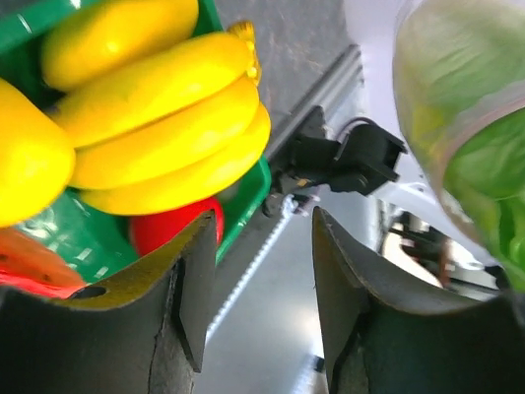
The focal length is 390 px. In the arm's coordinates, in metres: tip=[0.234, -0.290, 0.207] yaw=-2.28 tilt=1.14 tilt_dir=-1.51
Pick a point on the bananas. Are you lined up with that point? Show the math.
Bananas: pixel (164, 128)
Where the gripper would land if it went straight down: (69, 177)
Gap right in the picture: about 0.054 m
Gap up in the picture: about 0.025 m
Picture right, in the arm's axes = (cos(yaw), sin(yaw)) = (cos(-2.28), sin(-2.28)) = (-0.651, -0.759)
Picture up, in the arm's axes = (-sin(yaw), cos(yaw)) = (0.759, -0.651)
Move = gap right * picture right + gap up * picture up = 0.054 * (-0.651, -0.759) + 0.025 * (0.759, -0.651) = (-0.016, -0.057) m
Goal = tip + move = (0.234, -0.290) + (-0.016, -0.057) = (0.218, -0.347) m
Distance to move = sqrt((-0.016)^2 + (-0.057)^2) = 0.059 m
Lined up (within 0.02 m)? 0.059 >= 0.02, so no
